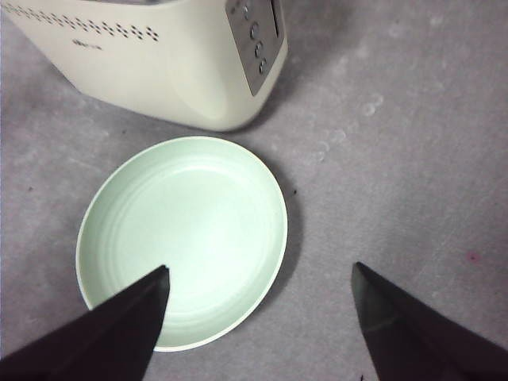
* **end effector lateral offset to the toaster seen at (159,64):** left by 82 mm
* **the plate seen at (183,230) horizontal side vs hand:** left
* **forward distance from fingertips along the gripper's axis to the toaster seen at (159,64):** 205 mm
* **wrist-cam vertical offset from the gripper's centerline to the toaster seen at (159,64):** up by 61 mm
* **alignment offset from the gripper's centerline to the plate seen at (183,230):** left by 75 mm, down by 92 mm
